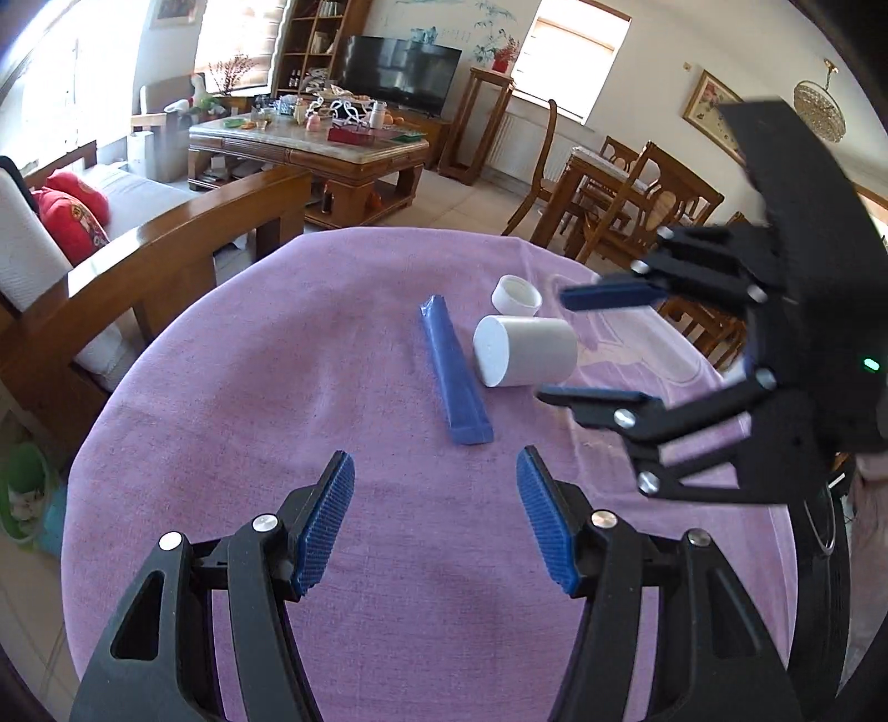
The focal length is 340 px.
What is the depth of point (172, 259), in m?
0.489
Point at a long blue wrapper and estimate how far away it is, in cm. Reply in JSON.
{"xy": [454, 371], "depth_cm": 18.4}
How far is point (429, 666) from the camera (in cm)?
9.4
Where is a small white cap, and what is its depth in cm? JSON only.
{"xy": [516, 296], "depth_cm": 24.6}
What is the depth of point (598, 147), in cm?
242.8
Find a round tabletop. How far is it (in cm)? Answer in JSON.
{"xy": [233, 400], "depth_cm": 14.0}
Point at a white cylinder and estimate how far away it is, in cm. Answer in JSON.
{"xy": [525, 350], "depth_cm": 17.7}
